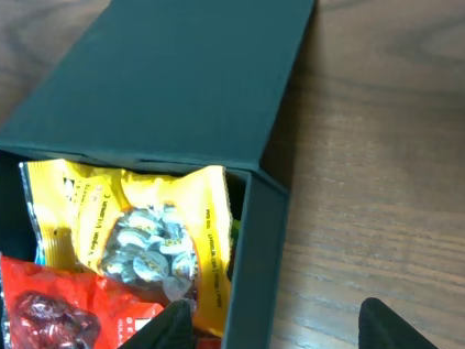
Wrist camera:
Taking the top-left corner as the origin, which would have the minimum y pixel coordinate, the red snack packet @ x=77, y=314 or the crinkly yellow packet @ x=133, y=225?
[A] the red snack packet
[B] the crinkly yellow packet
Answer:
[B] the crinkly yellow packet
To centre the crinkly yellow packet @ x=133, y=225 in the photo, should the crinkly yellow packet @ x=133, y=225 be slid right or left, as seen from the camera?
[A] right
[B] left
Answer:
[A] right
Suppose another picture is butted against this photo's left edge. Is the crinkly yellow packet @ x=133, y=225 nearer that shared border than the opposite edge?
[A] no
[B] yes
Answer:
[B] yes
Suppose the red snack packet @ x=77, y=314 gets flicked horizontally so it leaves the picture as soon as possible. Does it go left or right?
[A] left
[B] right
Answer:
[A] left
Would the red snack packet @ x=77, y=314 survive a crop that discards everything to the left of the gripper?
[A] no
[B] yes
Answer:
[A] no
In standard image coordinates, where y grows downward, which of the crinkly yellow packet @ x=133, y=225 or the red snack packet @ x=77, y=314 has the smaller y value?
[A] the crinkly yellow packet
[B] the red snack packet
Answer:
[A] the crinkly yellow packet
